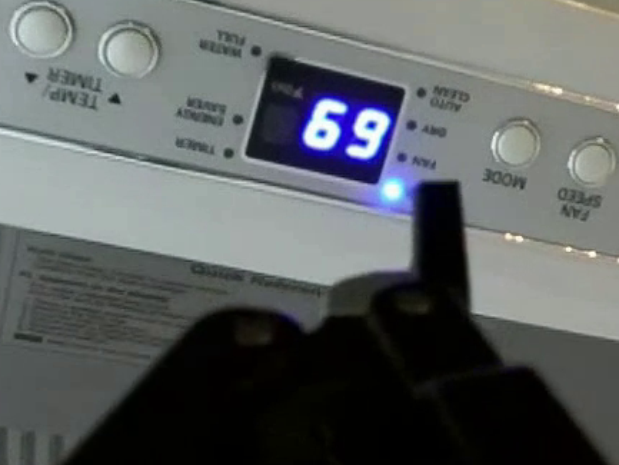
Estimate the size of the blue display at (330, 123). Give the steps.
Physical size ≈ 4.0 cm
Edge pixels: (258, 105), (391, 139)
Size in pixels = √((391 − 258)² + (139 − 105)²) = 137 px
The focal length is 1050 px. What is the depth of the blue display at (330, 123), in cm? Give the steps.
Distance from the camera = focal length × physical size / size in pixels = 1050 × 4.0 / 137 = 30.7 cm
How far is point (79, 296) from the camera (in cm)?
33.8
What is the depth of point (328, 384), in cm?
11.7
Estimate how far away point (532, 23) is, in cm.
30.5
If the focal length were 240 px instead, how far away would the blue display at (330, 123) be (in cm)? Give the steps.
Distance from the camera = focal length × physical size / size in pixels = 240 × 4.0 / 137 = 7.0 cm
